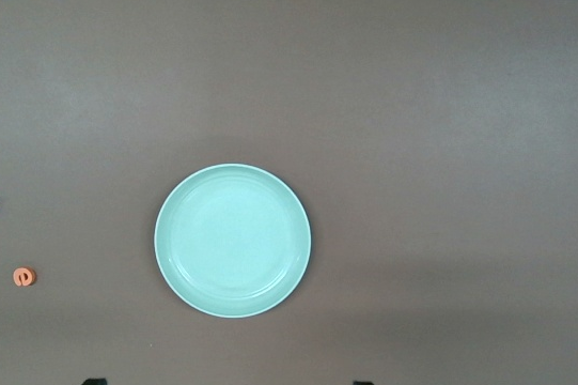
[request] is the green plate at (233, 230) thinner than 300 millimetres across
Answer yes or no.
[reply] Yes
